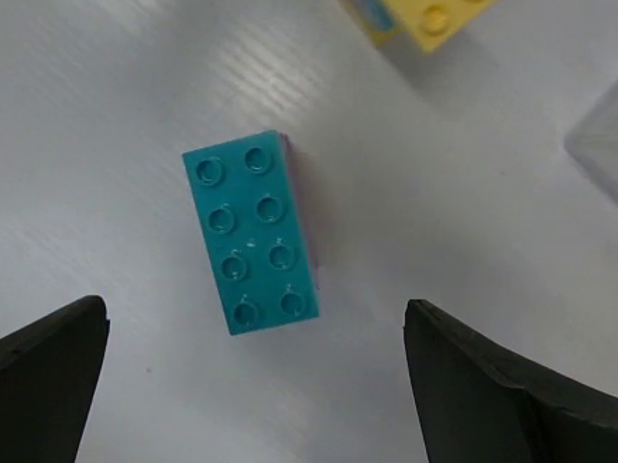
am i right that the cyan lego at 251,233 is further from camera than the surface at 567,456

yep

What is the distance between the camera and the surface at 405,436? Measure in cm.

roughly 27.2 centimeters

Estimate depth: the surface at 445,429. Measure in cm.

roughly 11.4 centimeters

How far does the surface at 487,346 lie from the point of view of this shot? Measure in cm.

roughly 10.9 centimeters

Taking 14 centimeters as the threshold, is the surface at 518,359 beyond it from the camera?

nope

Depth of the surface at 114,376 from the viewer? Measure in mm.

roughly 270 millimeters

